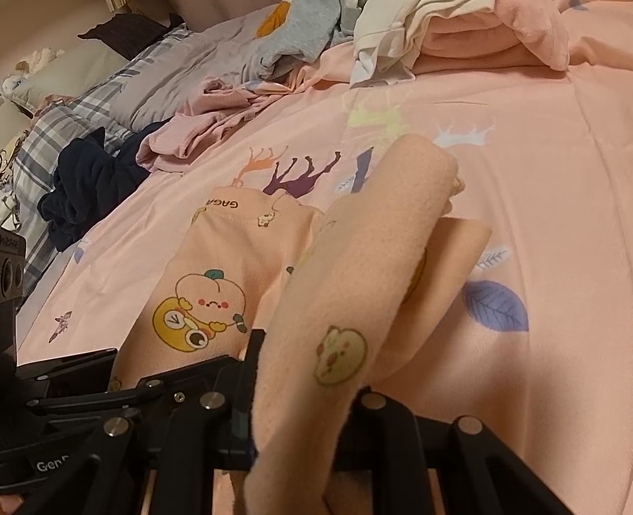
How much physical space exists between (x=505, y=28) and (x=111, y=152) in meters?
0.843

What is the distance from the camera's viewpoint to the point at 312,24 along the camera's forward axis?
0.404 meters

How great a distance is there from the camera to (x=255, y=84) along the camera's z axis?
46.7 centimetres

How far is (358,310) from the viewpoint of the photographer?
0.228ft

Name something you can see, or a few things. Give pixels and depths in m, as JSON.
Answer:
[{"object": "dark navy garment", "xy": [95, 185], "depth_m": 0.445}]

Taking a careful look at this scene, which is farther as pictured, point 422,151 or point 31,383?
point 31,383

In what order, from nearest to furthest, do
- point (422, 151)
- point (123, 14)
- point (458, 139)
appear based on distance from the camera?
1. point (422, 151)
2. point (458, 139)
3. point (123, 14)

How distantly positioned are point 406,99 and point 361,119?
5.5 cm

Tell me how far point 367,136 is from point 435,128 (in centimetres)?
6.8

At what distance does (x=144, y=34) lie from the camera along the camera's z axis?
36.12 inches

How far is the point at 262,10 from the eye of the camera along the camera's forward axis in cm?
95.9

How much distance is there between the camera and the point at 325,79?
16.07 inches

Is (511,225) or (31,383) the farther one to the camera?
(511,225)

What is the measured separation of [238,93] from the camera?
1.436ft

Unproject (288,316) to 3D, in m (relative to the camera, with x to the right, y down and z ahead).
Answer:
(-0.007, 0.015, 0.079)

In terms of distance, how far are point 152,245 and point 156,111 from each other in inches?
19.89

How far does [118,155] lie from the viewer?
1.685 ft

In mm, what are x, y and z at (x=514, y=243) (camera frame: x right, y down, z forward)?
(113, -8, 156)
